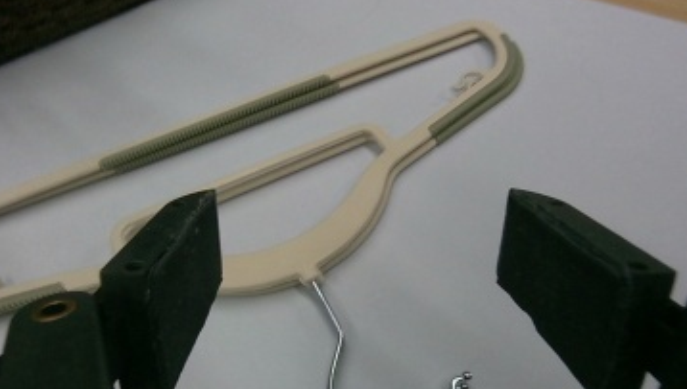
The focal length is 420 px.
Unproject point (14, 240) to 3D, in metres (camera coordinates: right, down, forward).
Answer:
(-0.174, 0.024, 0.210)

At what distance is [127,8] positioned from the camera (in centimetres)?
36.9

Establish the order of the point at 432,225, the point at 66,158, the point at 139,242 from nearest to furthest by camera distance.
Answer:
1. the point at 139,242
2. the point at 432,225
3. the point at 66,158

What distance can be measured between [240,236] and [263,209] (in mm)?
19

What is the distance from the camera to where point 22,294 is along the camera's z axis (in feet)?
0.603

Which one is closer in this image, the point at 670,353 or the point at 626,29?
the point at 670,353

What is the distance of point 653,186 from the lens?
21.9 centimetres

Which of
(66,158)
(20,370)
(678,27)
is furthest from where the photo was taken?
(678,27)

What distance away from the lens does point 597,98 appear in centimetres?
26.5

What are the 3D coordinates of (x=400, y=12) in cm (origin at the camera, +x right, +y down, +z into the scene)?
(4.7, -15.1, 34.6)

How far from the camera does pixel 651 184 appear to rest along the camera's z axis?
0.220 meters

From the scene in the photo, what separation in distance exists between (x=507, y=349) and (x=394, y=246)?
6.4 cm

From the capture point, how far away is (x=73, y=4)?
1.093 ft

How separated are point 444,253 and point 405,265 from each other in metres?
0.019

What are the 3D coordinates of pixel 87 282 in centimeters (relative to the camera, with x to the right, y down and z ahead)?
(-12.0, 4.1, 18.8)

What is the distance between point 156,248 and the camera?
0.238ft

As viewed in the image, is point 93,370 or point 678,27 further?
point 678,27

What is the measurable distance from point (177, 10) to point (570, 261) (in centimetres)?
38.8

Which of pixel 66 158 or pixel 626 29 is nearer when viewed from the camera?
pixel 66 158

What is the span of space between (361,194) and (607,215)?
120 millimetres

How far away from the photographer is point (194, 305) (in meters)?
0.082

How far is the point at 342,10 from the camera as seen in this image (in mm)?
352

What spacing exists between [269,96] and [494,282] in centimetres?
17.8
